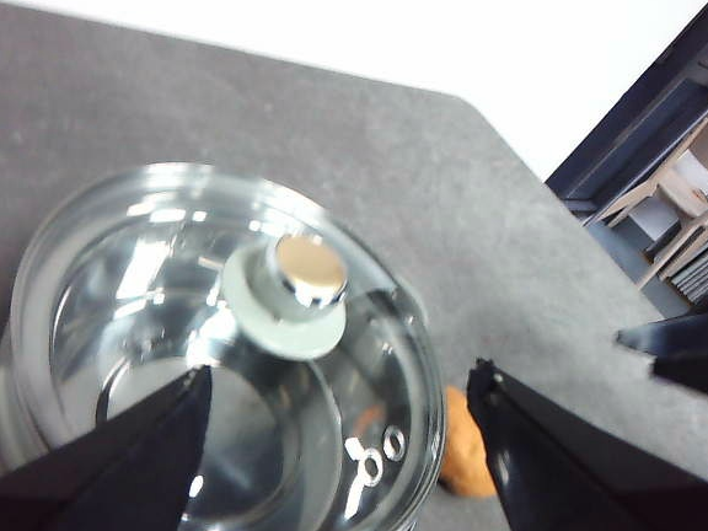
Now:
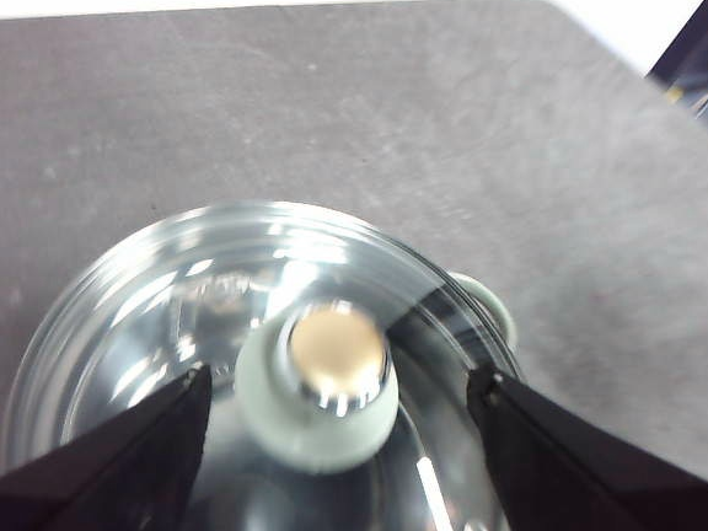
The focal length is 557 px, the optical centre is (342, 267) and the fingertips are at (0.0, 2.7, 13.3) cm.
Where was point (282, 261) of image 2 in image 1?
[255, 233]
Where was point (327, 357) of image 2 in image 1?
[303, 267]
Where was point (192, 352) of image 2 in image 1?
[162, 299]
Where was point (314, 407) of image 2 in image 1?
[286, 300]
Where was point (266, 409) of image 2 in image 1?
[242, 307]
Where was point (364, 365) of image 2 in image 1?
[328, 279]
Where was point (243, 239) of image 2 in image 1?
[227, 205]
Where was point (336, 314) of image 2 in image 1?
[311, 242]
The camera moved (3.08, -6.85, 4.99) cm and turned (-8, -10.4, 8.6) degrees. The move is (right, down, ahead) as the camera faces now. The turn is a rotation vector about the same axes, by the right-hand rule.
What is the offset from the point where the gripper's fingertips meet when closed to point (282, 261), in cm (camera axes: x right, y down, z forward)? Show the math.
In image 1: (255, 233)
Lens distortion: small
Without the rotation = (255, 233) rotated by (8, 10.4, -8.6) degrees = (346, 161)
Shift in y = 161 - 261 = -100 px
Pixels from centre = 161 - 267 = -106 px
Depth = (focal length * move down - pixels from centre * move ahead) / shift = (557 * (-6.85) - (-106) * 4.99) / (-100) = (-3815.45 - (-528.94)) / (-100) = -3286.51 / (-100) = 32.9 cm
Right of the camera = (x - centre x) * depth / focal length = (282 - 342) * 32.9 / 557 = -3.5 cm
Down from the camera = (y - centre y) * depth / focal length = (261 - 267) * 32.9 / 557 = -0.4 cm
From the fingertips = (right, down, depth) - fingertips = (-3.5, -0.4, 32.9) - (0.0, 2.7, 13.3) = (-3.5, -3.1, 19.6) cm
Is that point where the fingertips would close? no
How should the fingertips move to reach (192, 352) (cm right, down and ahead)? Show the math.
In image 1: (162, 299)
Lens distortion: small
Without the rotation = (162, 299) rotated by (8, 10.4, -8.6) degrees = (269, 240)
Shift in y = 240 - 352 = -112 px
Pixels from centre = 240 - 267 = -27 px
Depth = (focal length * move down - pixels from centre * move ahead) / shift = (557 * (-6.85) - (-27) * 4.99) / (-112) = (-3815.45 - (-134.73)) / (-112) = -3680.72 / (-112) = 32.9 cm
Right of the camera = (x - centre x) * depth / focal length = (192 - 342) * 32.9 / 557 = -8.9 cm
Down from the camera = (y - centre y) * depth / focal length = (352 - 267) * 32.9 / 557 = 5.0 cm
From the fingertips = (right, down, depth) - fingertips = (-8.9, 5.0, 32.9) - (0.0, 2.7, 13.3) = (-8.9, 2.3, 19.6) cm
Is that point where the fingertips would close? no
